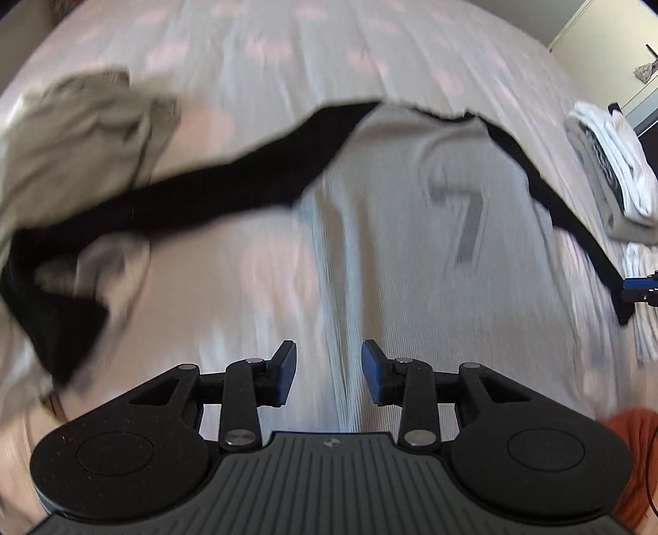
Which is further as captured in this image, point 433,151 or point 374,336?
point 433,151

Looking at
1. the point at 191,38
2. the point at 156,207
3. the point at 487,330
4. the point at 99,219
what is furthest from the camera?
the point at 191,38

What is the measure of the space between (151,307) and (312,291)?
5.46 inches

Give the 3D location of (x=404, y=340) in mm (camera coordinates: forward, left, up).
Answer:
(263, -65, -59)

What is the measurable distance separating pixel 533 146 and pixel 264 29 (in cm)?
49.3

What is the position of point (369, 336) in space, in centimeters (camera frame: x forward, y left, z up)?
(25.7, -3.3, -5.3)

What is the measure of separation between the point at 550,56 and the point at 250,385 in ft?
4.790

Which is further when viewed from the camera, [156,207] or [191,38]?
[191,38]

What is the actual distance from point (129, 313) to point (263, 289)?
0.120m

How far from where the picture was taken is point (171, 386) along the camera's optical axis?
83 millimetres

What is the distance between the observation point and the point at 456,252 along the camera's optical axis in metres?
0.304

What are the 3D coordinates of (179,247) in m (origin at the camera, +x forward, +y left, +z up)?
(0.244, 0.130, 0.022)

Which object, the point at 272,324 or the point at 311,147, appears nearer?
the point at 272,324

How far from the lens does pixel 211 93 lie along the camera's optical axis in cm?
29.8

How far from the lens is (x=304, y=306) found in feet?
0.832

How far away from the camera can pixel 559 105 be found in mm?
548

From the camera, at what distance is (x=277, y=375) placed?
10.2 centimetres

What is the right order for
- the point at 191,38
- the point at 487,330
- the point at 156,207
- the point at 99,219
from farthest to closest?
the point at 191,38, the point at 487,330, the point at 156,207, the point at 99,219

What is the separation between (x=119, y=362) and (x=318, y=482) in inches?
9.26

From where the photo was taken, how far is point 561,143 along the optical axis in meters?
0.470

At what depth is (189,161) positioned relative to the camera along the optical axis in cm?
26.8

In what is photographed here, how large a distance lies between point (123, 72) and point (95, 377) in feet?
1.143

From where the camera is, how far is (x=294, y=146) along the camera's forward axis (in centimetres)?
28.2
